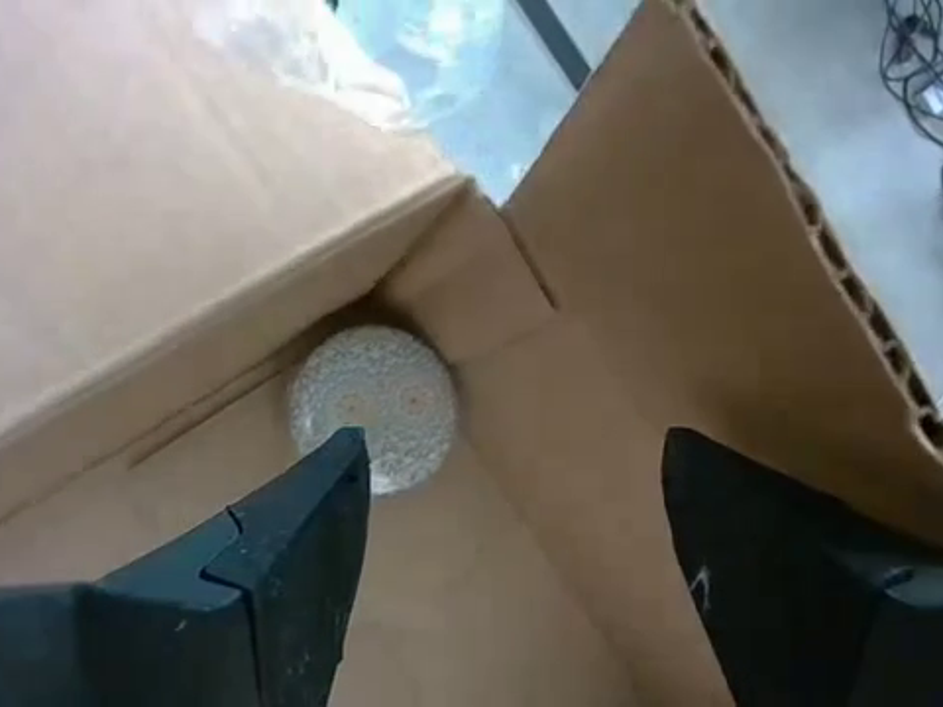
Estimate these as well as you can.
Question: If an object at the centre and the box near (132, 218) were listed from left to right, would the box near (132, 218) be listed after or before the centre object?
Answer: before

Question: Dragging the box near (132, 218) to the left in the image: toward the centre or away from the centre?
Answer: away from the centre

